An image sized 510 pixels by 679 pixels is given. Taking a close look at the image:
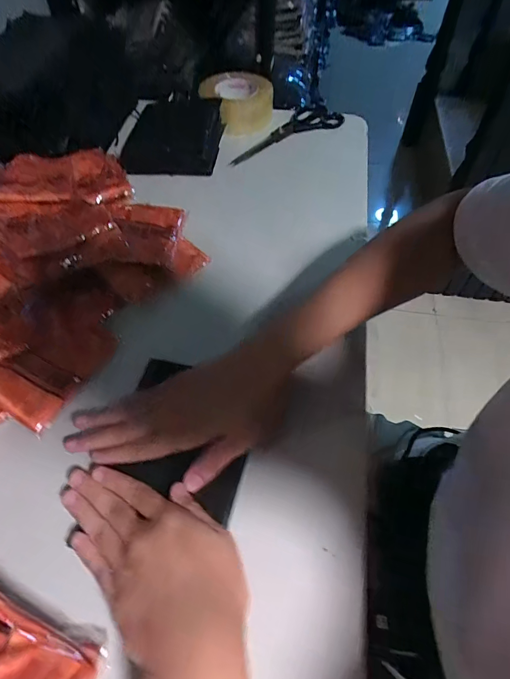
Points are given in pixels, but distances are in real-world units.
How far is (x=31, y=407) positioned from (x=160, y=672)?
0.258 metres

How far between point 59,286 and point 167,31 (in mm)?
640

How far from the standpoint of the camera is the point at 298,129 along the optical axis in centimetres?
68.5

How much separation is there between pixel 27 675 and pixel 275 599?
0.167 m

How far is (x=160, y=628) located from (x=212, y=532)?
0.065 m

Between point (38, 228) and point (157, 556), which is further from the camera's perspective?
point (38, 228)

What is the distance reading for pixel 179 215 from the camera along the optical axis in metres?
0.528

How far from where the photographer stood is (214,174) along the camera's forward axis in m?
0.611

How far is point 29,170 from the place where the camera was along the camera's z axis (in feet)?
1.629

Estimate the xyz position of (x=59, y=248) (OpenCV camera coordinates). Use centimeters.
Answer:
(-22.5, -10.5, 43.7)

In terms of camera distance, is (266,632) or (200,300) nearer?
(266,632)

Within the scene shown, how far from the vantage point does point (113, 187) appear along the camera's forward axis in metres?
0.533

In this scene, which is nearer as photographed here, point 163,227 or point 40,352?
point 40,352

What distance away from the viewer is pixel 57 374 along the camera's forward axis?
39.3 cm

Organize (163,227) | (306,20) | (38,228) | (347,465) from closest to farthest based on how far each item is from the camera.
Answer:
(347,465), (38,228), (163,227), (306,20)

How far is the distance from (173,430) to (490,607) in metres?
0.274

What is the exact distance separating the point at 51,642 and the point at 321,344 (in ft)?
1.030

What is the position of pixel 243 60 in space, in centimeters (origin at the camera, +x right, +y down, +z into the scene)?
(-2.3, -55.7, 75.6)

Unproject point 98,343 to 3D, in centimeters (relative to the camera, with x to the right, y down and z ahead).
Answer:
(-17.2, 0.4, 41.9)

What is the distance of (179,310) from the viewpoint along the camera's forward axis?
17.38 inches

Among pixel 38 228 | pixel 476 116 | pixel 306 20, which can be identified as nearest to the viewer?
pixel 38 228

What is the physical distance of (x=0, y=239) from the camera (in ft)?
1.334

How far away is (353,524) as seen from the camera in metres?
0.310
